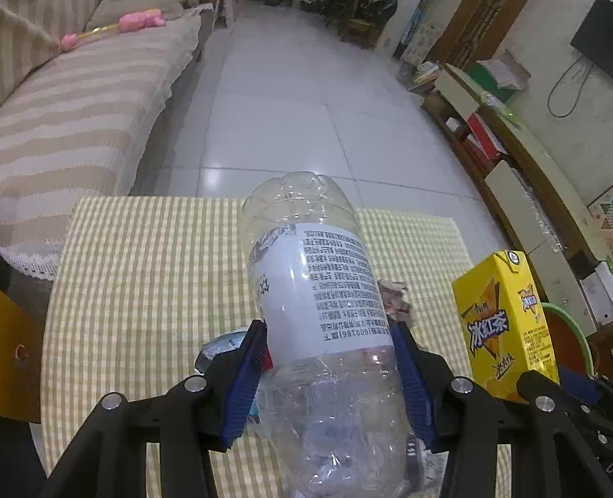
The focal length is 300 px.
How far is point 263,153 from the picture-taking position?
1.062 meters

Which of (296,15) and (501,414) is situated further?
(296,15)

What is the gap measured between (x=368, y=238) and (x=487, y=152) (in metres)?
1.314

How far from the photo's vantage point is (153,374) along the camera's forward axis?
0.206 meters

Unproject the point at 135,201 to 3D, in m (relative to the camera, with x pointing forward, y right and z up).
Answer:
(0.294, -0.197, 0.055)

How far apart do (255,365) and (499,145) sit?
1.582 m

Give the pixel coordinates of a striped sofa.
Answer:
(65,115)

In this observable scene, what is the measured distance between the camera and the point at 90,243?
0.249 metres

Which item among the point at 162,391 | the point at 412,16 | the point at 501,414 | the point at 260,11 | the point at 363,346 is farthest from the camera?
the point at 260,11

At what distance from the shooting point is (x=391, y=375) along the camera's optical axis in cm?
9.1

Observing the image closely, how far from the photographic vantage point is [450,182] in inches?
52.31

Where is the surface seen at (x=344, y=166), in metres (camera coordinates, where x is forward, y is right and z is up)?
(1.147, 0.150, 0.331)

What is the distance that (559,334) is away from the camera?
14.59 inches

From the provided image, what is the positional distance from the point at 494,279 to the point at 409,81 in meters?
2.330

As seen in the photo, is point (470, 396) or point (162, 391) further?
point (162, 391)

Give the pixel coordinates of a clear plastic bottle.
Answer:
[324,278]

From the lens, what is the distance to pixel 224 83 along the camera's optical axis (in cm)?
131.2

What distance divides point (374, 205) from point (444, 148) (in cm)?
85.6

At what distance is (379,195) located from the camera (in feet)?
3.632
